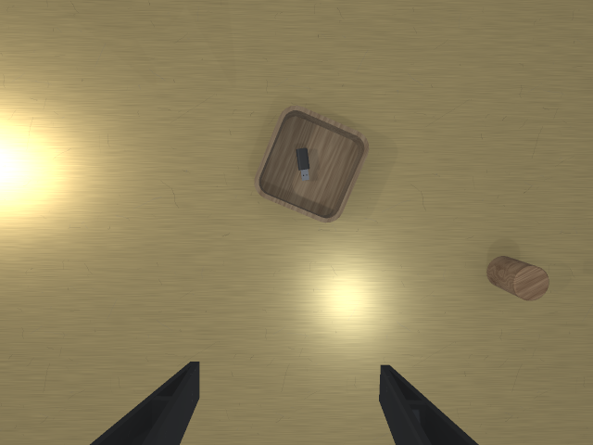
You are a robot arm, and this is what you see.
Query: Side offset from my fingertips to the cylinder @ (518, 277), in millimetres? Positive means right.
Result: 236
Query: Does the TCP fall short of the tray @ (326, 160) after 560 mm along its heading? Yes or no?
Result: No
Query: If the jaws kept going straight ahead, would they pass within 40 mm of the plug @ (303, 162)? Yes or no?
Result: No
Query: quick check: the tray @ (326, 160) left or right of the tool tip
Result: right
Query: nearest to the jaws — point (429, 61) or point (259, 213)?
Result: point (259, 213)
